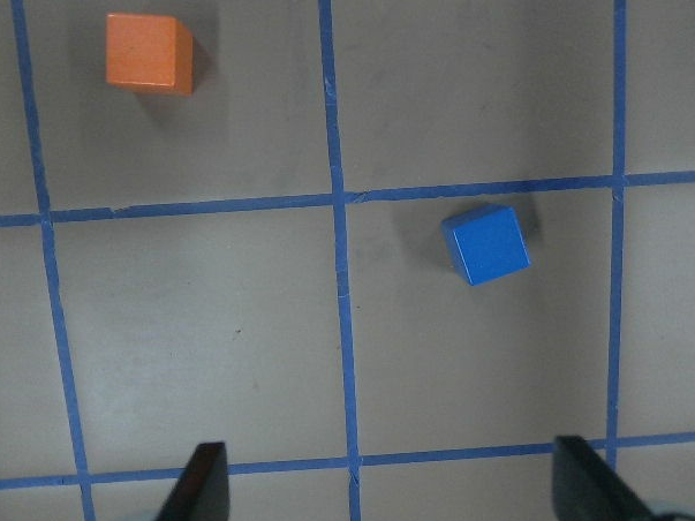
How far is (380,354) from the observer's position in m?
0.472

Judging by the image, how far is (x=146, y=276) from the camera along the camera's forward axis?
455 mm

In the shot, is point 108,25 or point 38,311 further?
point 38,311

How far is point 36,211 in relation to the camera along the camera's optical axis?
0.444 metres

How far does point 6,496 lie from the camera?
0.486 metres

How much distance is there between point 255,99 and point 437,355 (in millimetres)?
267

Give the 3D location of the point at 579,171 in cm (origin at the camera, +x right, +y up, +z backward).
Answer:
(19.4, 7.5, -45.0)

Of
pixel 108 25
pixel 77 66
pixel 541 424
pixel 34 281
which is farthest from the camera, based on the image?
pixel 541 424

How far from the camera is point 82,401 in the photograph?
472 millimetres

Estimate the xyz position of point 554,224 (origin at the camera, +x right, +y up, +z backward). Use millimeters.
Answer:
(177, 31, -457)

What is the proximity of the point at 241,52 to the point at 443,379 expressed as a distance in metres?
0.325

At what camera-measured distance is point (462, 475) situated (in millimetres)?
493

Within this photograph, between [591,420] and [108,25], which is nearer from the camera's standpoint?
[108,25]

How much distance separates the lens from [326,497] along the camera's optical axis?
494 millimetres

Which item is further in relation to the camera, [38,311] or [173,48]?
[38,311]

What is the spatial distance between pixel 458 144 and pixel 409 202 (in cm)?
6.2

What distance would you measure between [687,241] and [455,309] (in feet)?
0.682

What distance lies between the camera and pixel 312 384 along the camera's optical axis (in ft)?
1.559

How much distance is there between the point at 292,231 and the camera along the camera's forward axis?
452 mm

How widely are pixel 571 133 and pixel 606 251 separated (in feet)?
0.350

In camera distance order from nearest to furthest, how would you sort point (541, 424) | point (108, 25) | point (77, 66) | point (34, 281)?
point (108, 25), point (77, 66), point (34, 281), point (541, 424)

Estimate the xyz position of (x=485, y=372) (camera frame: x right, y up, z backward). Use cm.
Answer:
(12.3, -10.0, -47.7)

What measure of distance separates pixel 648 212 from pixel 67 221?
1.608ft
